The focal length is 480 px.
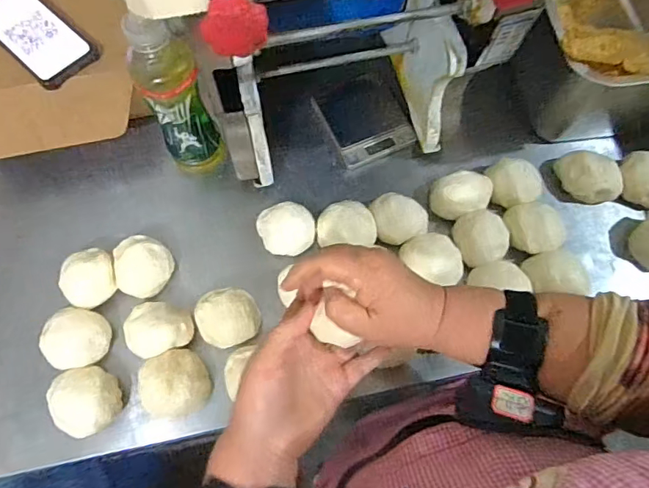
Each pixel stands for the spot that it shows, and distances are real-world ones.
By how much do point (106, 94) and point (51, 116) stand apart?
7.0 cm

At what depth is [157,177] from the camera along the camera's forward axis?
25.43 inches

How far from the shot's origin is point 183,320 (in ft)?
1.761

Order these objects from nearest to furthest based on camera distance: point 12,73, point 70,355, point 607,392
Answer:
1. point 607,392
2. point 70,355
3. point 12,73

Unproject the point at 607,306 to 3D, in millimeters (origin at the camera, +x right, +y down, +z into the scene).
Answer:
(195, 43, 332)

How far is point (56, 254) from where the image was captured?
0.600 meters

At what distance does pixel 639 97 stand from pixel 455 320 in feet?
1.835

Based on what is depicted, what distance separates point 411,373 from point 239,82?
1.202ft

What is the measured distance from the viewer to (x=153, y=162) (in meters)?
0.645

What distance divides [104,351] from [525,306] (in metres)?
0.439

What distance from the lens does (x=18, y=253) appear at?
1.925 feet

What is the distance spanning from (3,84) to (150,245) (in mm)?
265

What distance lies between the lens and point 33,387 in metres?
0.547

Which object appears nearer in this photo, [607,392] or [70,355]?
[607,392]

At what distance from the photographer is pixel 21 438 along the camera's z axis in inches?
20.69

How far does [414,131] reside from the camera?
64.7 cm

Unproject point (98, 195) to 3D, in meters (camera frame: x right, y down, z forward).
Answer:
(-0.295, -0.063, 0.627)

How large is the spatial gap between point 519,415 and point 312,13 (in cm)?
45.8

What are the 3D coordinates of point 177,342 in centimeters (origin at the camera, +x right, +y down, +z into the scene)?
(-16.1, 10.8, 52.9)

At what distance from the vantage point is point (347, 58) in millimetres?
567

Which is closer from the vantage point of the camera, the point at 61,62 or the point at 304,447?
the point at 304,447

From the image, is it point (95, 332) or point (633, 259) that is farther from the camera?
point (633, 259)

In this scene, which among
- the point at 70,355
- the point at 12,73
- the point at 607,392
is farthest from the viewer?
the point at 12,73
